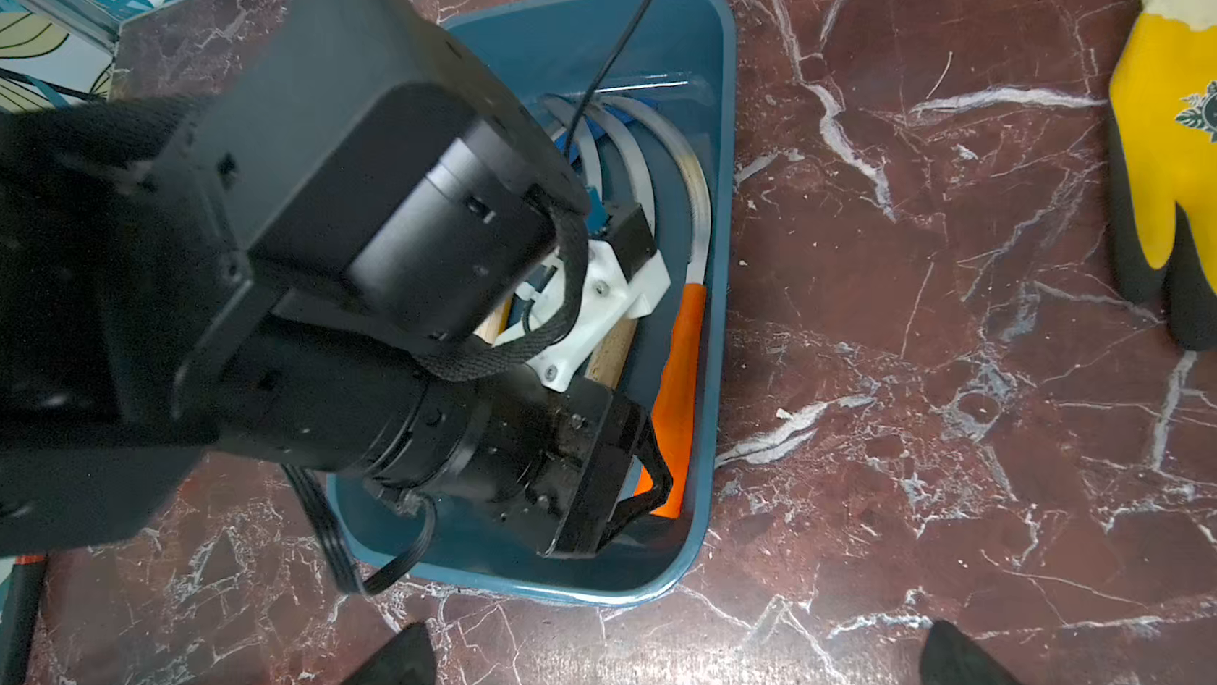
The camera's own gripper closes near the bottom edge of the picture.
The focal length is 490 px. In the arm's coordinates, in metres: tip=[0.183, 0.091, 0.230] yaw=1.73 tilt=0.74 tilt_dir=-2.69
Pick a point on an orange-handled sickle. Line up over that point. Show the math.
Orange-handled sickle: pixel (687, 361)
Spot straight below the gripper: (766, 544)
Offset right in the image ≈ -0.047 m
Offset up in the image ≈ 0.108 m
Image right, in the arm's axes = (cos(yaw), sin(yaw)) = (cos(1.73), sin(1.73)) = (-0.159, 0.987)
Image up, in the arm's axes = (-sin(yaw), cos(yaw)) = (-0.987, -0.159)
Move = offset right × image right + offset up × image up = -0.047 × (-0.159, 0.987) + 0.108 × (-0.987, -0.159) = (-0.099, -0.064) m
Goal = tip + move = (0.183, 0.091) + (-0.099, -0.064) = (0.084, 0.027) m
Distance to move = √((-0.099)² + (-0.064)²) = 0.118 m
Already lined up (within 0.02 m)? 0.118 ≥ 0.02, so no
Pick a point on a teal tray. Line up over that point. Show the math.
Teal tray: pixel (592, 39)
Spot straight below the gripper: (766, 544)
Offset right in the image ≈ -0.107 m
Offset up in the image ≈ 0.326 m
Image right, in the arm's axes = (cos(yaw), sin(yaw)) = (cos(1.73), sin(1.73)) = (-0.159, 0.987)
Image up, in the arm's axes = (-sin(yaw), cos(yaw)) = (-0.987, -0.159)
Move = offset right × image right + offset up × image up = -0.107 × (-0.159, 0.987) + 0.326 × (-0.987, -0.159) = (-0.305, -0.157) m
Goal = tip + move = (0.183, 0.091) + (-0.305, -0.157) = (-0.122, -0.066) m
Distance to move = √((-0.305)² + (-0.157)²) = 0.343 m
Already lined up (within 0.02 m)? 0.343 ≥ 0.02, so no
